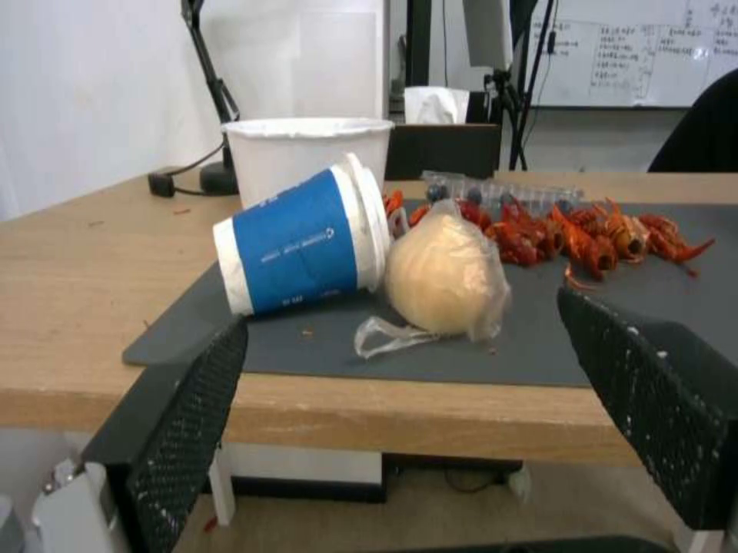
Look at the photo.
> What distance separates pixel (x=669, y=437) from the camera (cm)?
7.6
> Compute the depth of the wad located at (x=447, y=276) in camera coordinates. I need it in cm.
25.5
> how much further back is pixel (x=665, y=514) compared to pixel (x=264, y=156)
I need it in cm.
65.7
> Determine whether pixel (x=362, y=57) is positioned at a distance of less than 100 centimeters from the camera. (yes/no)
yes
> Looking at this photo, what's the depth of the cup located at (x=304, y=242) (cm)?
27.5
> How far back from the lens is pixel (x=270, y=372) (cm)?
23.8
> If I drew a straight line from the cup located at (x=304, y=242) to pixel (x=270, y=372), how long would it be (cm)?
7.6
